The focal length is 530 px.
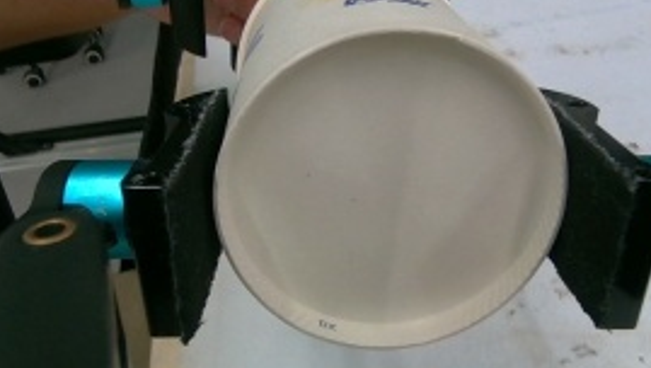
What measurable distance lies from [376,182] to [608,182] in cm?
3.3

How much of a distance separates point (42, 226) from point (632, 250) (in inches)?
3.11

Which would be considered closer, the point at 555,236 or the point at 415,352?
the point at 555,236

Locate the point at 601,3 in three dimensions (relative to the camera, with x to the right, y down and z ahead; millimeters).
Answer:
(238, -155, 440)

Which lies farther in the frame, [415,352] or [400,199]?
[415,352]

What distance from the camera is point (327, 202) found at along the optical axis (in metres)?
0.083

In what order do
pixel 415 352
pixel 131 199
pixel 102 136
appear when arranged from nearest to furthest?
pixel 131 199 → pixel 415 352 → pixel 102 136

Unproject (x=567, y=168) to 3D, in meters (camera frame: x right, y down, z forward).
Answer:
(0.039, -0.003, 0.084)

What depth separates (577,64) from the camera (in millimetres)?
371

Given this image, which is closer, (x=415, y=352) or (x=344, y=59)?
(x=344, y=59)

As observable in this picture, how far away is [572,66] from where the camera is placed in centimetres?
37.0

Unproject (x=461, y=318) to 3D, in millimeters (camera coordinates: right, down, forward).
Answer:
(23, 23, 90)

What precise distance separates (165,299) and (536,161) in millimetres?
58

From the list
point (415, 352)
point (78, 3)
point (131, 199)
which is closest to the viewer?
point (131, 199)

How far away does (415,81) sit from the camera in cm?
7.5

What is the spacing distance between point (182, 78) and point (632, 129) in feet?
1.050

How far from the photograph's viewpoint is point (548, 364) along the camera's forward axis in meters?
0.208

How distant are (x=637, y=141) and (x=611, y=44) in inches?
4.83

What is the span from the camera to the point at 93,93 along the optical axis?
1583 millimetres

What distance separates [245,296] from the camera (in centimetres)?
24.8

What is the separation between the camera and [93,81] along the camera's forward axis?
5.404ft

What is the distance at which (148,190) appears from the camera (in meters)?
0.070
